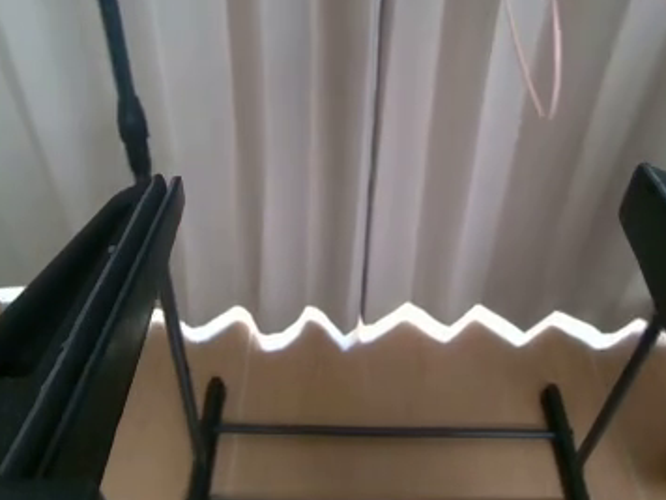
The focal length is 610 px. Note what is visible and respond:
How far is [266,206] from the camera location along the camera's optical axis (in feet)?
4.145

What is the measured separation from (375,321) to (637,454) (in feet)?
2.134

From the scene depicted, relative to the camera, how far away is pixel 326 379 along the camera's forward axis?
146.5 centimetres

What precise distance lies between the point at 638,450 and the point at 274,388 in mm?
825

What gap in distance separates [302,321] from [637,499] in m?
0.839

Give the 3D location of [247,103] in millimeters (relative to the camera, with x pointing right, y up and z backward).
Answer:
(-154, 269, -1120)

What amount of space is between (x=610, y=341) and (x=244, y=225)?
974 millimetres

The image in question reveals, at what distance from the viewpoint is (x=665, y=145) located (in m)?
1.169

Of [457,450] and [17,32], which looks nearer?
[17,32]

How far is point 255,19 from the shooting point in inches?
39.56

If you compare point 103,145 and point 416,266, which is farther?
point 416,266

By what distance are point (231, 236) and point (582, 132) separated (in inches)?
29.88

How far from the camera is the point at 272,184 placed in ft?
4.036

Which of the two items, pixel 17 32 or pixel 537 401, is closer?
pixel 17 32

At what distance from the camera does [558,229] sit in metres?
1.313

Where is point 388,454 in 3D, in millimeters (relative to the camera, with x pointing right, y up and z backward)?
(121, -435, -1336)

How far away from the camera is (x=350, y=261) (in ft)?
4.415

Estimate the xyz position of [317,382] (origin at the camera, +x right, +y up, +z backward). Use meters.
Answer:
(-0.034, -0.308, -1.460)

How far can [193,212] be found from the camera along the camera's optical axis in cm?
130.8

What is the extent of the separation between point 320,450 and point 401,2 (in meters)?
0.918

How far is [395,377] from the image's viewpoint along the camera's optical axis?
4.828ft
